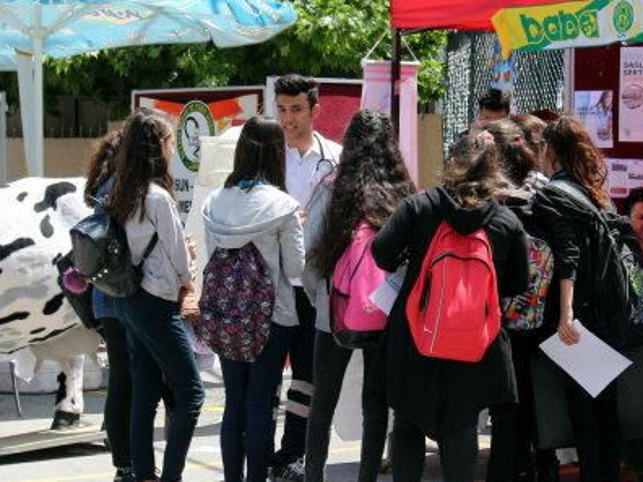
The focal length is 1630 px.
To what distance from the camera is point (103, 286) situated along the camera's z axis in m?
7.10

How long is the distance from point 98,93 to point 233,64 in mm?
2629

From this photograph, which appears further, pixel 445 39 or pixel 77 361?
pixel 445 39

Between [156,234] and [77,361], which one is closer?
[156,234]

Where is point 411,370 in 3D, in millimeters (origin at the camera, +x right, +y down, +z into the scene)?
(363, 523, 6594)

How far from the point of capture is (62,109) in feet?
65.3

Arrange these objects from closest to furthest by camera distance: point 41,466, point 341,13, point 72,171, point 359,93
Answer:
point 41,466 → point 359,93 → point 341,13 → point 72,171

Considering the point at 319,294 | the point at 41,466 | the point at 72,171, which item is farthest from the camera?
the point at 72,171

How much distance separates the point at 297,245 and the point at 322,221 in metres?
0.18

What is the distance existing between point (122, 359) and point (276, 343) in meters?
0.90

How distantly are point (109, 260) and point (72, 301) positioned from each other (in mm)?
924

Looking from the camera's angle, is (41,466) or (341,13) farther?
(341,13)

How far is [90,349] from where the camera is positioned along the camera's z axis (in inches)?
358

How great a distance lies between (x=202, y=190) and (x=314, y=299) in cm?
406

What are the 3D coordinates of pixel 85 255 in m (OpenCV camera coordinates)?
(-1.01, 0.06, 7.01)

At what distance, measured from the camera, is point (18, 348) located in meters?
8.86

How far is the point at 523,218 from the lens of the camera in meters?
7.00

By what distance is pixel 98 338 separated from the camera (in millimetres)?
9166

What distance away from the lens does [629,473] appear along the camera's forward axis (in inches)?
313

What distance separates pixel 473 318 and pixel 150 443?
1.74m

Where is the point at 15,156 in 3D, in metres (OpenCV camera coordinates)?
(-3.68, -1.01, 19.63)

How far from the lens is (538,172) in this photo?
7366 millimetres

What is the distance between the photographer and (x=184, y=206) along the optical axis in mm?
11932
